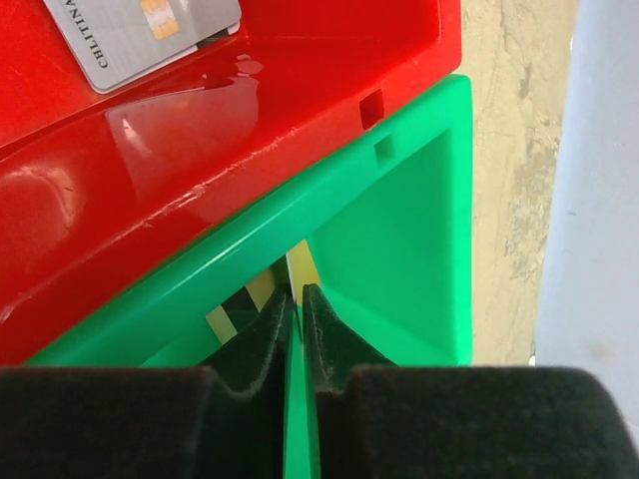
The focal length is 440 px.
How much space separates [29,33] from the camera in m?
0.106

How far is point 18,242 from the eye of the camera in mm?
69

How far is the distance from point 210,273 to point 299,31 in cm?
8.3

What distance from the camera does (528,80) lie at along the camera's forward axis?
0.306m

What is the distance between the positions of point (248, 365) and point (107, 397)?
0.047 metres

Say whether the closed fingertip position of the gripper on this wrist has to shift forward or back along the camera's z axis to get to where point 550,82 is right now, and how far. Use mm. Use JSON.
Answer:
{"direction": "forward", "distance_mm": 181}

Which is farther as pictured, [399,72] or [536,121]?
[536,121]

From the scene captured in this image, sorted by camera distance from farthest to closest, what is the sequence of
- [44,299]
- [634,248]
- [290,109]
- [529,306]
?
[529,306], [634,248], [290,109], [44,299]

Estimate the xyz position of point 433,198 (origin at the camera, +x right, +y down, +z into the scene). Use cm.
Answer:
(3.3, -1.2, 12.7)

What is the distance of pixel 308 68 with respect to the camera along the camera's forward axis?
0.346 ft

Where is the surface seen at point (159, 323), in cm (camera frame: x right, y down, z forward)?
(-2.7, 1.4, 7.0)

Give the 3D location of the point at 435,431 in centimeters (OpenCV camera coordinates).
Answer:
(0.8, 1.4, 3.1)

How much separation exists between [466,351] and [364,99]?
119 mm

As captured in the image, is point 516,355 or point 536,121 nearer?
point 536,121

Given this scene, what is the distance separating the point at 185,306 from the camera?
73 millimetres

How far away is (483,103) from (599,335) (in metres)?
0.367

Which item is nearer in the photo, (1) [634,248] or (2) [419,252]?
(2) [419,252]

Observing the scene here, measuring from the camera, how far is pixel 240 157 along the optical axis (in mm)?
74

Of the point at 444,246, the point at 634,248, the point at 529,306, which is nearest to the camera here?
the point at 444,246

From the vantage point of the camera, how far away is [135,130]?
3.91 inches

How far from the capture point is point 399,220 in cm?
14.4

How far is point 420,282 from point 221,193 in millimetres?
101

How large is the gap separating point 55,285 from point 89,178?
0.032 m

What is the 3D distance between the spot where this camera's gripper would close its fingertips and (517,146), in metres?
0.251

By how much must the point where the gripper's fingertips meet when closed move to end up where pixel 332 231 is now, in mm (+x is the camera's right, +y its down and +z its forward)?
(13, -21, 29)

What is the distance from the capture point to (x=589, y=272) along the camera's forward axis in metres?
0.468

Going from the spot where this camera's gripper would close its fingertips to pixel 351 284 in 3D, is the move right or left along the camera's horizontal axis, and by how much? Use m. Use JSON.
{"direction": "right", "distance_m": 0.022}
